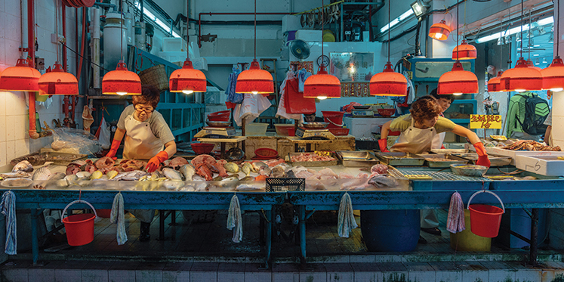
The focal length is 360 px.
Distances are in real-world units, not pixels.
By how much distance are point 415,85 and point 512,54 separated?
3517 millimetres

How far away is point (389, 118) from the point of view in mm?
9445

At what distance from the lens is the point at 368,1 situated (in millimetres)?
15477

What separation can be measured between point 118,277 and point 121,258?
23 cm

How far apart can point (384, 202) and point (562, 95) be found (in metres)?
3.96

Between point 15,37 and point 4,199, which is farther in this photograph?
point 15,37

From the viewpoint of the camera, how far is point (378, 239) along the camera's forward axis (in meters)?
3.97

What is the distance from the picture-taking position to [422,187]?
137 inches

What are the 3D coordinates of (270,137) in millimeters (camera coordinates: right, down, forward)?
(-211, -70, 6707)

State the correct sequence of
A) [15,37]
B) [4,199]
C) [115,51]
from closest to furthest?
[4,199] < [15,37] < [115,51]

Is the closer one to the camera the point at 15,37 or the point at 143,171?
the point at 143,171

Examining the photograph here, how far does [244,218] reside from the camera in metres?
5.45

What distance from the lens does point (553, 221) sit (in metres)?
4.25

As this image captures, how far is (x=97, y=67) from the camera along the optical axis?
6.73 meters

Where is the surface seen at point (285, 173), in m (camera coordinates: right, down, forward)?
(0.04, 0.37, 4.09)

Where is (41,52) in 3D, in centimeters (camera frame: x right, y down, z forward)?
(-376, -138, 561)

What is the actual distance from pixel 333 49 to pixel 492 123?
7839mm

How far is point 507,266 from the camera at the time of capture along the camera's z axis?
147 inches

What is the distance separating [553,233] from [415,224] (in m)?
1.76

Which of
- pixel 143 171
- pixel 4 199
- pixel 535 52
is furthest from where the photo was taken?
pixel 535 52

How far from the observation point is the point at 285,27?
14992 millimetres

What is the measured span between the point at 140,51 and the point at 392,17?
9820 millimetres

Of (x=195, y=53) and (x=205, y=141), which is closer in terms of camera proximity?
(x=205, y=141)
